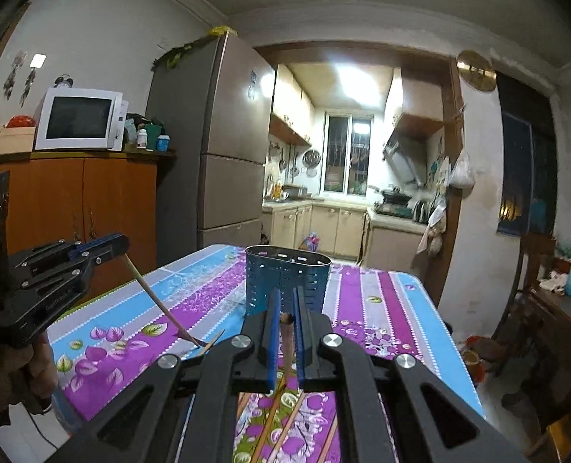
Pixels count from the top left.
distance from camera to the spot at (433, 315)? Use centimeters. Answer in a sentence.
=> Relative to the camera, the spot at (433, 315) sits at a depth of 46.7 centimeters.
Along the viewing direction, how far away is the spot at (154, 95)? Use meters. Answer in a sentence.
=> The camera sees the spot at (154, 95) at a depth of 1.119 meters.
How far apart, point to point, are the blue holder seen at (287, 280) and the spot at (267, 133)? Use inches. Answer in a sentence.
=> As the crow flies, the blue holder seen at (287, 280) to the spot at (267, 133) is 50.0 inches.
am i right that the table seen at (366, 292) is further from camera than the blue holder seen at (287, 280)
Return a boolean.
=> True
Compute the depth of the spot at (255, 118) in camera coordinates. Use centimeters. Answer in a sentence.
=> Along the camera's viewing axis, the spot at (255, 118) is 126.7 centimeters out.
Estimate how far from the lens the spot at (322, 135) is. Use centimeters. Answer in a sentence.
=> In this image, the depth of the spot at (322, 135) is roughly 354.3 centimeters.
